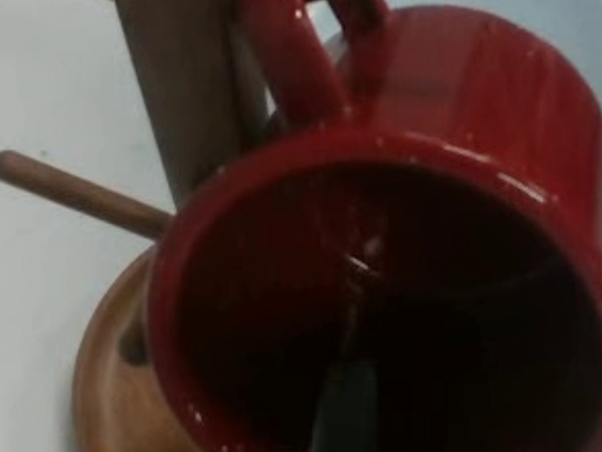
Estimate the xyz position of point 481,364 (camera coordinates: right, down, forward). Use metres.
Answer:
(0.046, 0.035, 0.314)

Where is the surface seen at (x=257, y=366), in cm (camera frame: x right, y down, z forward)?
(-1.0, 3.3, 29.7)

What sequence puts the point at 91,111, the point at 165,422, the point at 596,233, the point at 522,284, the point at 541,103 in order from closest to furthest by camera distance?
the point at 596,233, the point at 541,103, the point at 522,284, the point at 165,422, the point at 91,111

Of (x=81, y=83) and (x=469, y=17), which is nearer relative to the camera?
(x=469, y=17)

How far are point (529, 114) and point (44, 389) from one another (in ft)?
0.978

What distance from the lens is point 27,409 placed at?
499mm

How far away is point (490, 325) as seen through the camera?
12.69 inches

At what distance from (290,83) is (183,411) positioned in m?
0.075

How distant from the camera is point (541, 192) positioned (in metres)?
0.231

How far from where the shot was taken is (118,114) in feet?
1.815

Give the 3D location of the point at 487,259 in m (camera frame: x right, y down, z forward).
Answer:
(0.049, 0.009, 0.326)

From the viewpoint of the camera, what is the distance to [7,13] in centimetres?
57.9

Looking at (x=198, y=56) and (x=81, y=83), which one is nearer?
(x=198, y=56)

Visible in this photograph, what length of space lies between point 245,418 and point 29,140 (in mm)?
297

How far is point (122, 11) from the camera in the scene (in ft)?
0.810

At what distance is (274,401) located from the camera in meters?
0.295

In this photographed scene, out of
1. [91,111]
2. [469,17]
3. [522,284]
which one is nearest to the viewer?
[469,17]

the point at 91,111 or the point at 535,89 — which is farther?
the point at 91,111

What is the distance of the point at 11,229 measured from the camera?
53.2cm

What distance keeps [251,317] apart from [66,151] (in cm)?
26.7

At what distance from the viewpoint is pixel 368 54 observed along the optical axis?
0.267m

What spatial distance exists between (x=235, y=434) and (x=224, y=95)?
0.074 meters

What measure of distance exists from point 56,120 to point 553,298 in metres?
0.303
